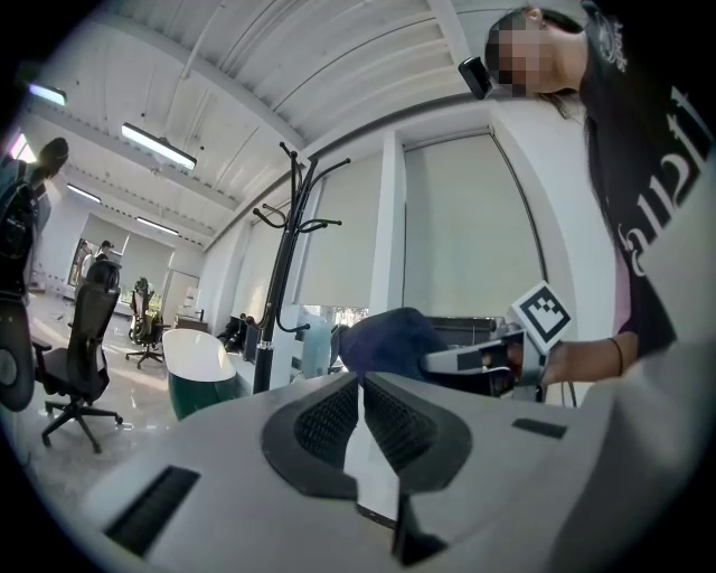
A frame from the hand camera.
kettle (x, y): can't see any kettle
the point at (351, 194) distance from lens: 133.5 centimetres
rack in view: YES
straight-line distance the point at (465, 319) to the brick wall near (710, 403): brick wall not found
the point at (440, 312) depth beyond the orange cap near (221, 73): not in this picture
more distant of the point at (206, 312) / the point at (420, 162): the point at (206, 312)
